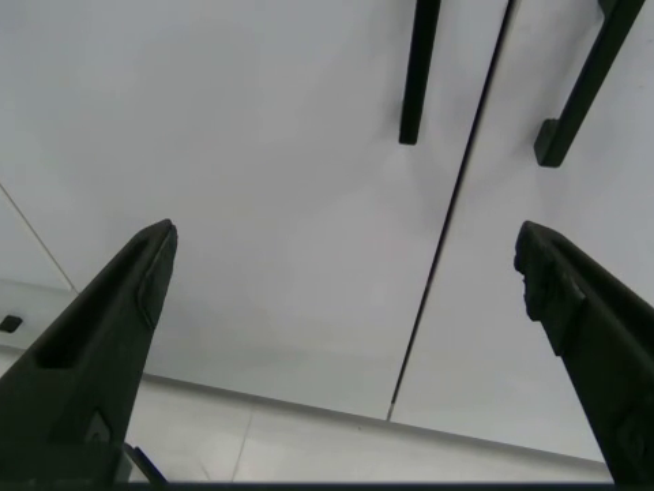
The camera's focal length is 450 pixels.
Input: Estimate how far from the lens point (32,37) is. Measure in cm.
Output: ~27.0 cm
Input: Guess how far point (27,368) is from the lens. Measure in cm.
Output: ~7.2 cm
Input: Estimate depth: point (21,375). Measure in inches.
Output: ~2.8 in
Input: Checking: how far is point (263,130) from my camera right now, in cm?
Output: ~29.5 cm
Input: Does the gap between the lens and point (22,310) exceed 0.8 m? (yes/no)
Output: no
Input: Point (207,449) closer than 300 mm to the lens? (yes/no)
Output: no
